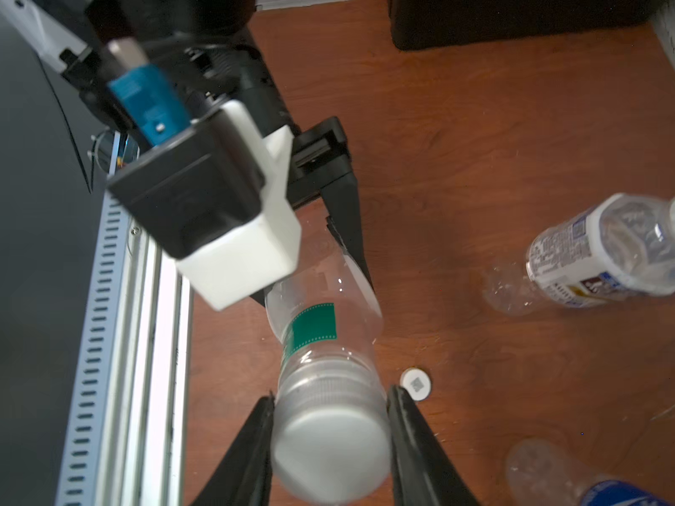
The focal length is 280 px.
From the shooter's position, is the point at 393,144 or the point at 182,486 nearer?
the point at 182,486

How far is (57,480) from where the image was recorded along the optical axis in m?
0.305

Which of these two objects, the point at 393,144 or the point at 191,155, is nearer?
the point at 191,155

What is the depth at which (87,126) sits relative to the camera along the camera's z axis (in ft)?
1.340

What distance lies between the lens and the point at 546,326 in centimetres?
32.8

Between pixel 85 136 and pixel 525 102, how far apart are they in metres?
0.637

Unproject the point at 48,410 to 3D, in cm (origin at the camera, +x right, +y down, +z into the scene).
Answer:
(-33.2, 16.9, 32.2)

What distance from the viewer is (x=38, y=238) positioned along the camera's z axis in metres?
0.371

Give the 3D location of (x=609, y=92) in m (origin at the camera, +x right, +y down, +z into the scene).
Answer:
(0.386, -0.211, 0.405)

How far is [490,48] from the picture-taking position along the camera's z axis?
1.406ft

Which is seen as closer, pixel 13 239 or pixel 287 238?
pixel 287 238

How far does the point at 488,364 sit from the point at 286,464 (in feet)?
0.980

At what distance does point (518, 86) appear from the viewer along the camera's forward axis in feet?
1.348

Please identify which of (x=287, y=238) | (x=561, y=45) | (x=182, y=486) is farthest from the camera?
(x=561, y=45)

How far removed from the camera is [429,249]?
1.163 ft

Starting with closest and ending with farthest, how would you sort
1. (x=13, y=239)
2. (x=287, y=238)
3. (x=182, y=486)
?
1. (x=287, y=238)
2. (x=182, y=486)
3. (x=13, y=239)

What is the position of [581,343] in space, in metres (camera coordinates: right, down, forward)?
(0.272, 0.094, 0.323)

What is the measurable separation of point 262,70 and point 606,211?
22.3cm

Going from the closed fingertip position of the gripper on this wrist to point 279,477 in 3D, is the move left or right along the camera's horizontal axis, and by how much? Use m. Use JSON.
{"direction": "left", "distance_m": 0.018}

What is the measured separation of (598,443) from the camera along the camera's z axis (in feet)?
0.983

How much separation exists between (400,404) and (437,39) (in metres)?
0.493

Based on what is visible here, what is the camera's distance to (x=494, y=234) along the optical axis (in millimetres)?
357

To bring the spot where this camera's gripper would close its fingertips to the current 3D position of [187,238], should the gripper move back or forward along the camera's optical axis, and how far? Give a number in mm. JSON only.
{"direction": "back", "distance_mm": 22}

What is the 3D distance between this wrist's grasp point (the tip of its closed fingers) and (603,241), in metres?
0.195

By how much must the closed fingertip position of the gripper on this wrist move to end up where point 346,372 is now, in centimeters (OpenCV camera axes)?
(0.4, -1.1, 0.2)

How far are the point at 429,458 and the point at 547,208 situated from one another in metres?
0.399

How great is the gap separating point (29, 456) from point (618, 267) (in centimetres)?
56.8
